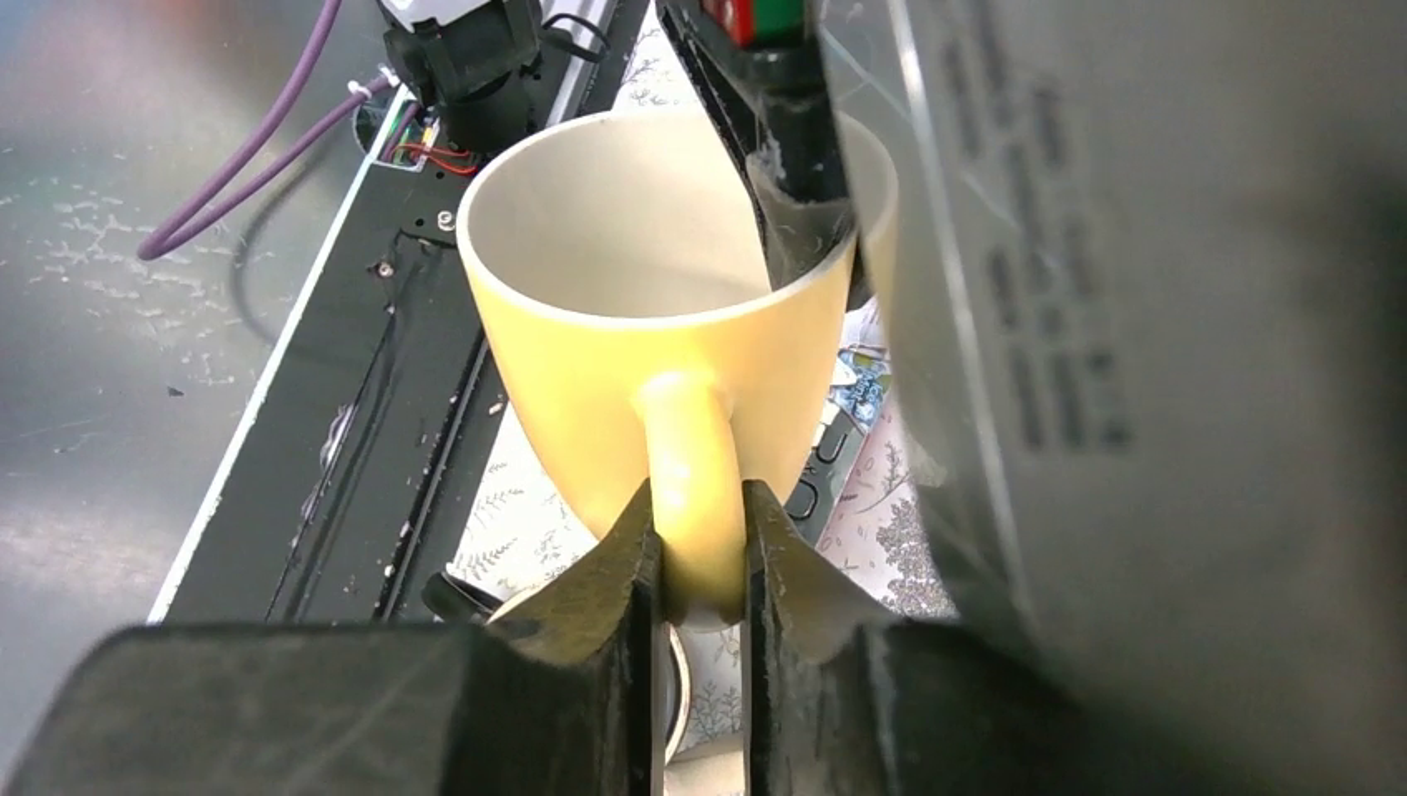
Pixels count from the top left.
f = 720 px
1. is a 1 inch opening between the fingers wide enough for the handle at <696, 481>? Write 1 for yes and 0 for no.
1
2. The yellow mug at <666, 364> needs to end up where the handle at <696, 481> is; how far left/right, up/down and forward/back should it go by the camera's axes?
0.2 inches right, 0.7 inches down, 0.4 inches back
